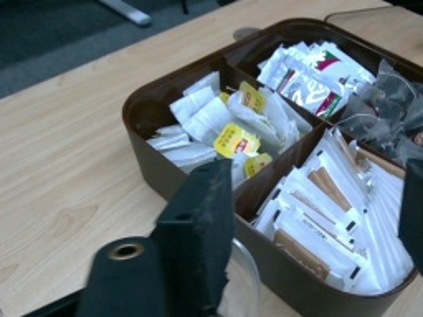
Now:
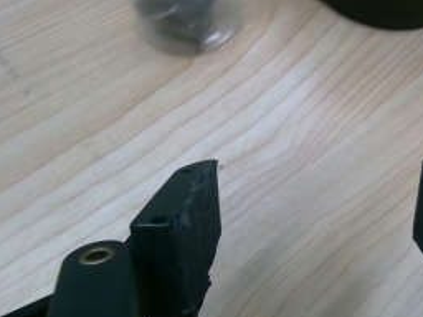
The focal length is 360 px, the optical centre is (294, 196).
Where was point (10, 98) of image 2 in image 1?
out of view
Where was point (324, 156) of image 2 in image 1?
out of view
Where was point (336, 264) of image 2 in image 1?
out of view
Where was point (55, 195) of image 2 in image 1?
out of view
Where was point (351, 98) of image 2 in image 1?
out of view
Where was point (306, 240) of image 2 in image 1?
out of view
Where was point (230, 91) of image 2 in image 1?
out of view
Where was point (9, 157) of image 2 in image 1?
out of view
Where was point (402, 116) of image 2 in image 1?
out of view
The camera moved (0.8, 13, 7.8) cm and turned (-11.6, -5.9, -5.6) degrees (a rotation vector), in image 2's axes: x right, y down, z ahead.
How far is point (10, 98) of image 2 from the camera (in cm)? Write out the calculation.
Match in image 1: out of view, so can't triangulate
Depth by eye ≈ 14.6 cm
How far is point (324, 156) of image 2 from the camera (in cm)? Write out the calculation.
Match in image 1: out of view, so can't triangulate
Depth by eye ≈ 14.4 cm
